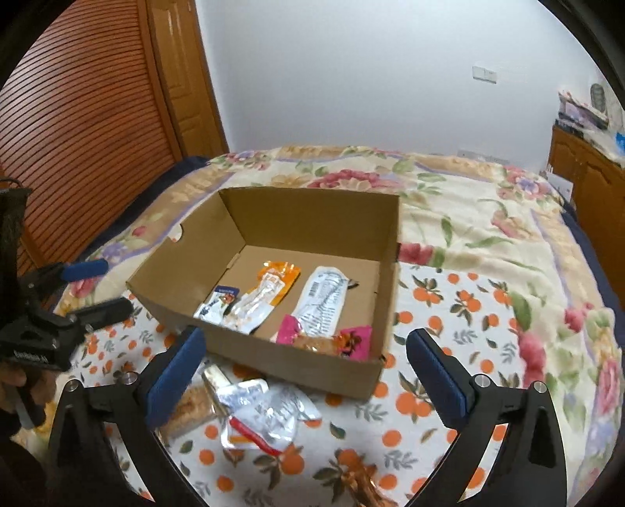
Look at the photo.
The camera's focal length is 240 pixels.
| real distance pixel (182, 190) to the floral bedspread at (488, 218) | 0.904 m |
| depth to the floral bedspread at (488, 218) | 0.474 m |
| Euclidean pixel (442, 204)–pixel (441, 225) | 0.104 m |
| depth to pixel (500, 261) | 0.357 m |
| pixel (156, 163) ↔ pixel (138, 273) distance | 0.729 m |
